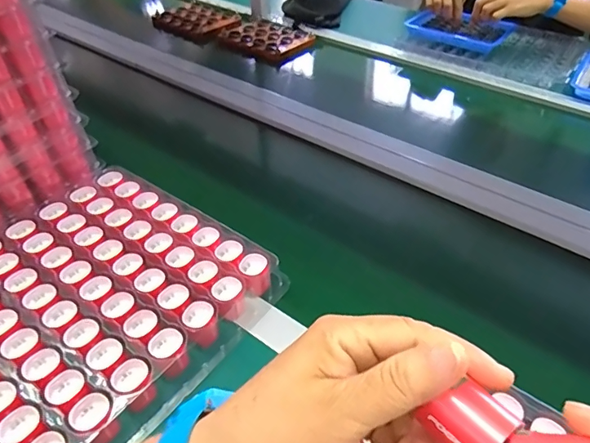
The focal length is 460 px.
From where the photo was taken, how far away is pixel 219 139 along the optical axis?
5.099 ft

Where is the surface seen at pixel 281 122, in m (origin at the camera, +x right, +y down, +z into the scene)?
(-0.029, -0.222, 1.023)

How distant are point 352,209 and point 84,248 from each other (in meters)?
1.067

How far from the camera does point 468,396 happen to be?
21.4 cm

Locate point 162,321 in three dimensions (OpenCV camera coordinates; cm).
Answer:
(-12.6, 9.5, 44.4)

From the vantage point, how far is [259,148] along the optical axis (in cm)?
147.9

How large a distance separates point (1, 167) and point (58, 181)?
0.073 m

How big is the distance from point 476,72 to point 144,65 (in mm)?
691

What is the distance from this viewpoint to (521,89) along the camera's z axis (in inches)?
34.34

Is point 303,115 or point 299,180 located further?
point 299,180

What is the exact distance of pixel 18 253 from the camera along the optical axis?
51.1 cm

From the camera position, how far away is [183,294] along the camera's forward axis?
0.482 metres

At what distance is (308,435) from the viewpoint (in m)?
0.197

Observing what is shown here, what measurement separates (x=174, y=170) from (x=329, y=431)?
5.464ft

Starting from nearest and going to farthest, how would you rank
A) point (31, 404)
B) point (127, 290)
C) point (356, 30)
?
point (31, 404) < point (127, 290) < point (356, 30)

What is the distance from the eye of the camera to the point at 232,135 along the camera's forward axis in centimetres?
153.3

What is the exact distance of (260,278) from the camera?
1.617ft

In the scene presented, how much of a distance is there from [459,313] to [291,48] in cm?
77.4

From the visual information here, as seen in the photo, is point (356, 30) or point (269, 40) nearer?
point (269, 40)

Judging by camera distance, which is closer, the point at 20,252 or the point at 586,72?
the point at 20,252

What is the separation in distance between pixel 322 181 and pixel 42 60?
105.6 centimetres

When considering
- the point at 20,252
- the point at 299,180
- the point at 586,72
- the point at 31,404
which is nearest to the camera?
the point at 31,404

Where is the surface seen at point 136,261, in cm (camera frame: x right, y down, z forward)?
(-17.4, 4.4, 51.2)
